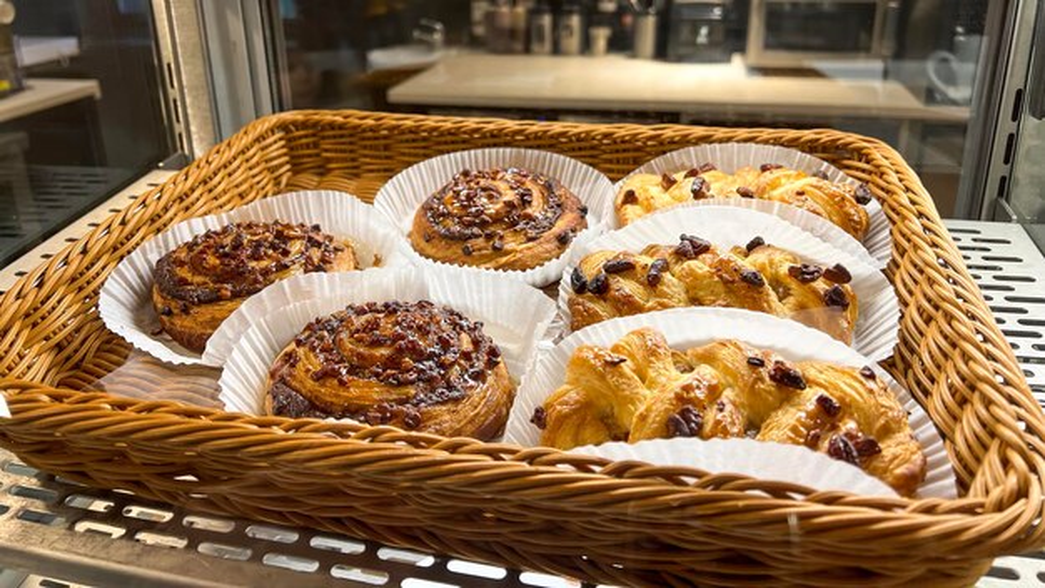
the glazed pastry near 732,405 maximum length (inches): 4.5
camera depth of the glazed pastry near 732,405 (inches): 15.8
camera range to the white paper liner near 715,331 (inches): 17.4
